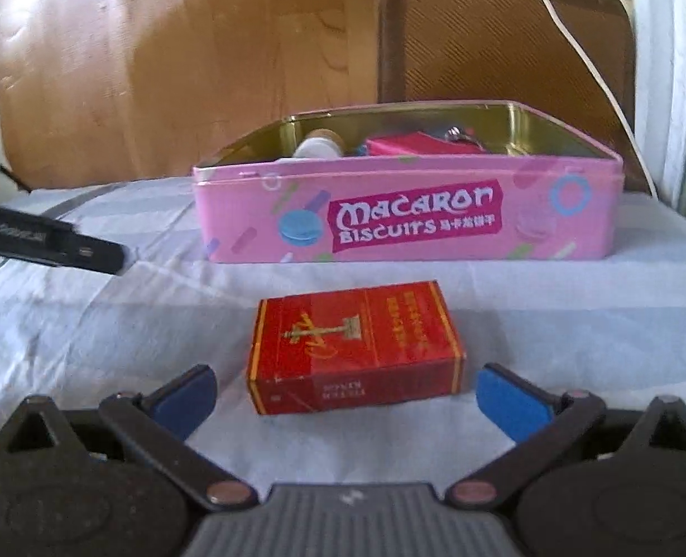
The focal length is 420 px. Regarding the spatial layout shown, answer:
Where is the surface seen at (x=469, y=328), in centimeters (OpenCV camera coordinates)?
(6.5, 2.6, 20.8)

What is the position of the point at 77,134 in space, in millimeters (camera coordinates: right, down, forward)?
(-453, -244, 572)

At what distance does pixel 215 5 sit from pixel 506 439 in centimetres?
57.9

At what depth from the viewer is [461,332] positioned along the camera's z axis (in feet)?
0.676

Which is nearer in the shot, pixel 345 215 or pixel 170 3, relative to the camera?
pixel 345 215

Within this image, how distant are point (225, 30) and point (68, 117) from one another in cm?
32.4

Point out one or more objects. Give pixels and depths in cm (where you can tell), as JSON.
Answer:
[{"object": "pink box", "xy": [413, 145]}, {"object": "white cable", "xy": [565, 33]}, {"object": "wooden board", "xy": [173, 27], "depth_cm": 47.1}, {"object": "red cigarette-style box", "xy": [357, 350], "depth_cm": 16.5}, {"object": "brown panel", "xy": [502, 33], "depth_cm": 43.6}, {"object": "pale blue-and-white striped sheet", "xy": [61, 334], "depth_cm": 23.0}]

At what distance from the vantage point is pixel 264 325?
182 mm

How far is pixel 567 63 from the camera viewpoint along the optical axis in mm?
444

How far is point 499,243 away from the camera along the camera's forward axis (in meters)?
0.260

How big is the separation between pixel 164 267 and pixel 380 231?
0.164m

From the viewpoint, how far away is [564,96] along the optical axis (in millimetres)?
469

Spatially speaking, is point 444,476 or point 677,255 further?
point 677,255

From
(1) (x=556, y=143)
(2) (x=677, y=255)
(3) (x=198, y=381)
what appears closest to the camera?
(3) (x=198, y=381)

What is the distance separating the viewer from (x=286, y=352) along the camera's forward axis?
168 mm

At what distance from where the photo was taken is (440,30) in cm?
44.6

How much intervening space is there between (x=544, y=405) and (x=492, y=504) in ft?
0.159

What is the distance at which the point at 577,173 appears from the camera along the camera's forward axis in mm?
227
